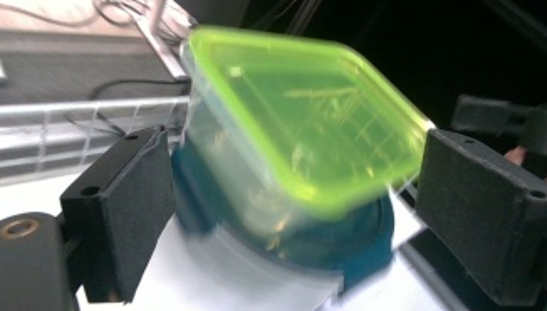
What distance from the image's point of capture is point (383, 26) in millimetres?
1330

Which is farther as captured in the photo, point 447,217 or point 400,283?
point 400,283

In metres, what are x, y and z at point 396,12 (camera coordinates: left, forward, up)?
(-0.438, 1.294, 0.507)

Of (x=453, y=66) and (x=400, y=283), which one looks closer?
(x=400, y=283)

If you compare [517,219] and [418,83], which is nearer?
[517,219]

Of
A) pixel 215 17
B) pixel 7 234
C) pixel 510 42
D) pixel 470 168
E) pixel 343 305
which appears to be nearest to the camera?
pixel 7 234

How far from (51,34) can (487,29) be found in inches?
65.28

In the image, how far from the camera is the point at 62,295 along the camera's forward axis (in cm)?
5.2

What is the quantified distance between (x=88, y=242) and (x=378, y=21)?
1.428 m

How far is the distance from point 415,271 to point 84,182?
683mm

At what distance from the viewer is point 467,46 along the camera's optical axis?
1.196m

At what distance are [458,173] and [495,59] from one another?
1292mm

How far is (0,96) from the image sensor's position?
3.898 ft

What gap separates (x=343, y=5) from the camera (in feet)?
4.572

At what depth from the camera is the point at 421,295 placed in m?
0.615

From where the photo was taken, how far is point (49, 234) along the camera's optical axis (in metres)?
0.065

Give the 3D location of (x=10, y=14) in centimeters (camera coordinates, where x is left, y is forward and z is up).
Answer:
(108.4, 148.1, 58.2)

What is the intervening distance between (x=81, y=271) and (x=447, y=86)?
1364 millimetres

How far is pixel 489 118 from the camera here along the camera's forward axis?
0.271 meters

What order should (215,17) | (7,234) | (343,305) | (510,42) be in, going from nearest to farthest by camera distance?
(7,234), (343,305), (510,42), (215,17)

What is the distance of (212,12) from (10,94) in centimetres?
86.2

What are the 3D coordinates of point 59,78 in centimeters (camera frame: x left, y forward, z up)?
(81.2, 136.5, 29.3)

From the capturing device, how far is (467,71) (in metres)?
1.209
